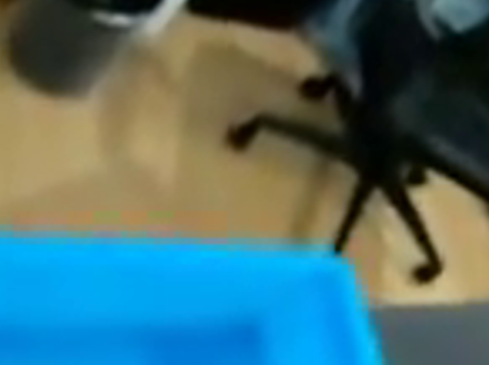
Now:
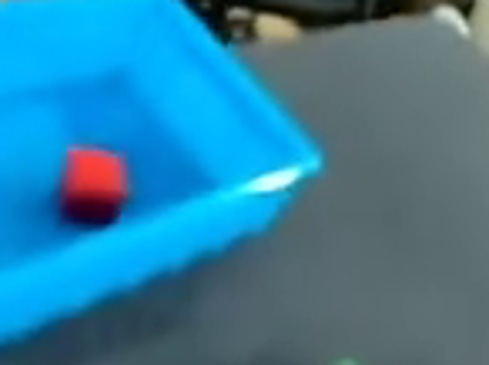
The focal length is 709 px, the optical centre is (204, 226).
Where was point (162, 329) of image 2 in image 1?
out of view
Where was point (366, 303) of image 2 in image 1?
out of view
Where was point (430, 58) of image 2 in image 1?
out of view
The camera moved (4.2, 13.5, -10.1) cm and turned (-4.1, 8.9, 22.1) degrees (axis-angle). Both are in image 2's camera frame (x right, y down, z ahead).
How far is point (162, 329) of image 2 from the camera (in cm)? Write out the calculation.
Same point in image 1: out of view, so can't triangulate
Depth: about 37.6 cm
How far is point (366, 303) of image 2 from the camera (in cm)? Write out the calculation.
Same point in image 1: out of view, so can't triangulate
Depth: about 45.5 cm
